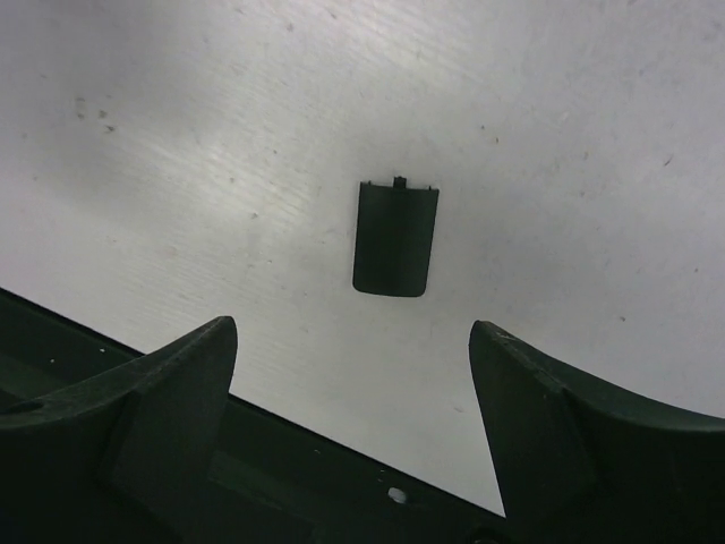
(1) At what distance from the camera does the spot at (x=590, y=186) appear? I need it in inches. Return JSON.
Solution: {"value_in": 8.4}
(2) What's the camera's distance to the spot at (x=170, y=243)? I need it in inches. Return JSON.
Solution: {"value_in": 9.4}
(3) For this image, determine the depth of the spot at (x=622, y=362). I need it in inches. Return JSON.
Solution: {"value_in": 9.5}
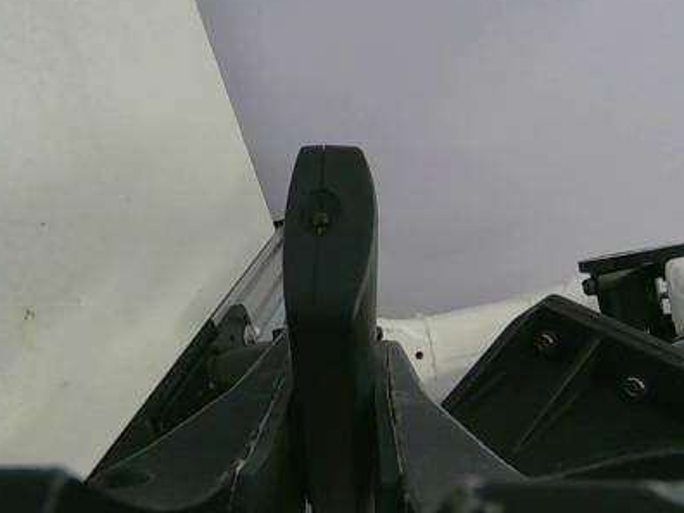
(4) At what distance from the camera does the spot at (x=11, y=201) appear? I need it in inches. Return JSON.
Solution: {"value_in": 16.2}
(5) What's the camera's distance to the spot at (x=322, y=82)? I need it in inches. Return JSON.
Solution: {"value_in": 30.5}
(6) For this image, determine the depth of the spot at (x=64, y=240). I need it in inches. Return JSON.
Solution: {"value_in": 17.8}
